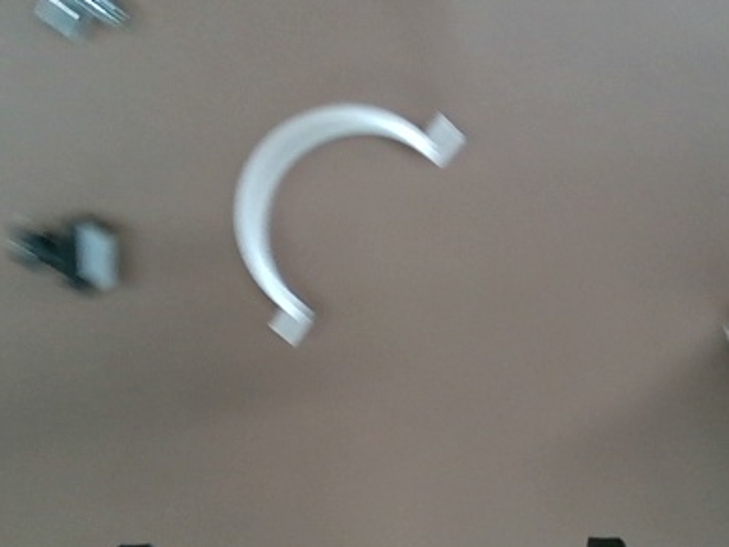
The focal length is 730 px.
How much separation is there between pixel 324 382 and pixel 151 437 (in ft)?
0.481

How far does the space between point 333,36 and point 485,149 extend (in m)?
0.134

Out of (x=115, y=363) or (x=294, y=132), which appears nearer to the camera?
(x=294, y=132)

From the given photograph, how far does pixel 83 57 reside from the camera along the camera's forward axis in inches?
20.49

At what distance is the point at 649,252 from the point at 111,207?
1.324 feet

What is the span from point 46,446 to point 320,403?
8.78 inches

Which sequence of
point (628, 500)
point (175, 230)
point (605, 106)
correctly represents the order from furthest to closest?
point (628, 500)
point (175, 230)
point (605, 106)

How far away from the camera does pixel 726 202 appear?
531 mm

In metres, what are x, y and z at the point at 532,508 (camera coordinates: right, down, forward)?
(0.143, 0.199, 0.605)

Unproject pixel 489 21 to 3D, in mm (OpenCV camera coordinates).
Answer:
(88, -176, 505)

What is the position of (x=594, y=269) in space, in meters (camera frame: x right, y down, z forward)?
(0.177, -0.003, 0.548)

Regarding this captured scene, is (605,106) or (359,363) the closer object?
(605,106)

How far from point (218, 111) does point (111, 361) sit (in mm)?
212

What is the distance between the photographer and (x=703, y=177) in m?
0.527

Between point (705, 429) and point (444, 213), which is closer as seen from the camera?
point (444, 213)

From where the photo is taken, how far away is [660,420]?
58.0cm

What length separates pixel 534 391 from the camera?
0.576m

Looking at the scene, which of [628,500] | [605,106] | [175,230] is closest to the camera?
[605,106]

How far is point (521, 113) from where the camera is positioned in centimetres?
52.0

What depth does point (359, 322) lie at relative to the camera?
565mm

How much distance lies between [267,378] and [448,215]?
191 millimetres

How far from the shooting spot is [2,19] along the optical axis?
1.692 ft

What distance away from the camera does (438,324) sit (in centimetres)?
56.4
